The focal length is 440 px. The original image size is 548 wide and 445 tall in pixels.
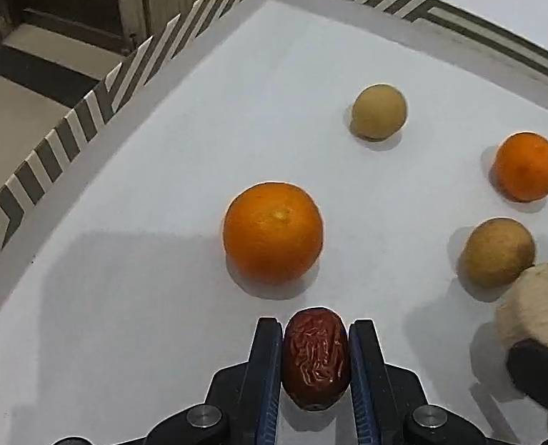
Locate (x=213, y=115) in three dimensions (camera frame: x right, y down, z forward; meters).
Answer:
(-0.028, -0.049, 0.197)

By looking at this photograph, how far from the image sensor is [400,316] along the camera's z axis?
0.151m

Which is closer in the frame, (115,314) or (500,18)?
(115,314)

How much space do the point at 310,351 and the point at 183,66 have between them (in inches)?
5.98

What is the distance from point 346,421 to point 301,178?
0.097 meters

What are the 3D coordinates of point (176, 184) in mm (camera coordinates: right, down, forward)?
(-40, -15, 175)

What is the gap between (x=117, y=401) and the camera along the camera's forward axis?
129 millimetres

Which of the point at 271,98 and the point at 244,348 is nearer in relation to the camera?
the point at 244,348

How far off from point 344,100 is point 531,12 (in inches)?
9.17

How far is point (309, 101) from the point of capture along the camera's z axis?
206 mm

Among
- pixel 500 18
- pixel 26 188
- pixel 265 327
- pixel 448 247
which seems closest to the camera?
pixel 265 327

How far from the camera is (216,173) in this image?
17.9cm

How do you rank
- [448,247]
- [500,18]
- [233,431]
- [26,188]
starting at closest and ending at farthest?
[233,431] → [26,188] → [448,247] → [500,18]

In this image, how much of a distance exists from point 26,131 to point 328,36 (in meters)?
1.295

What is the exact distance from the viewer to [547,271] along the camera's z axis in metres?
0.115

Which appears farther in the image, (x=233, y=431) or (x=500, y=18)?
(x=500, y=18)

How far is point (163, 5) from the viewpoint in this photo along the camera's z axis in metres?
1.032

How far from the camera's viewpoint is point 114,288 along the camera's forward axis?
0.150 m

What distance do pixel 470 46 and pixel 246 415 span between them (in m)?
0.228

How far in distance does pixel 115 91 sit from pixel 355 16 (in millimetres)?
152

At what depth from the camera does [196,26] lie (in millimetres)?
197

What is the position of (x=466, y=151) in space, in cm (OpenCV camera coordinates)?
(9.2, -3.5, 19.6)

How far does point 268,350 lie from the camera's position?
0.105 m
